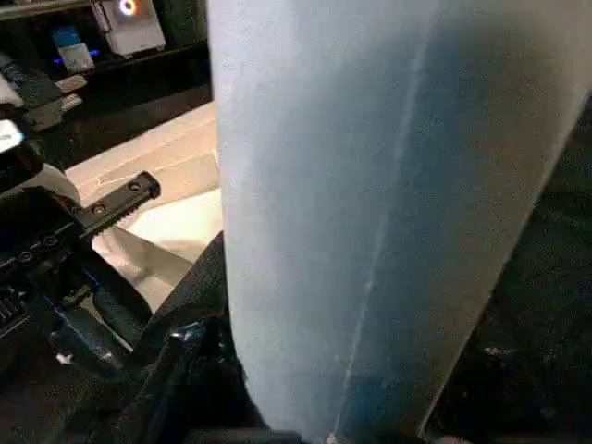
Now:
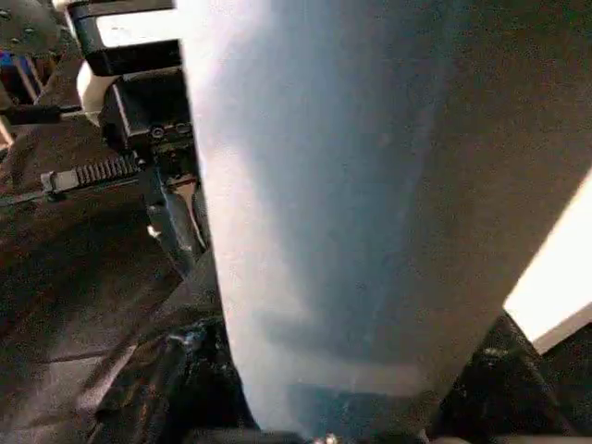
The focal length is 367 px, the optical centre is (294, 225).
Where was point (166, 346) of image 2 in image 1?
on the gripper
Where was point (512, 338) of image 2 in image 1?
on the gripper
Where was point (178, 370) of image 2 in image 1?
on the gripper
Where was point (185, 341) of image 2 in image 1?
on the gripper
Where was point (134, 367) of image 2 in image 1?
on the gripper
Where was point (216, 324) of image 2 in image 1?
on the gripper
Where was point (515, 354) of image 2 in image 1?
on the gripper
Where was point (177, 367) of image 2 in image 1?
on the gripper
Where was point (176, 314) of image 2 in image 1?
on the gripper
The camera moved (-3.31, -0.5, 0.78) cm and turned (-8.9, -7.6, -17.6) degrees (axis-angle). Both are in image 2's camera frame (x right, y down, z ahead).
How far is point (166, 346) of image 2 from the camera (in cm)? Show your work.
In image 1: it moves with the camera, so can't triangulate
Depth: about 6.5 cm
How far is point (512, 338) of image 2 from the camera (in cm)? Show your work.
In image 1: it moves with the camera, so can't triangulate
Depth: about 6.8 cm
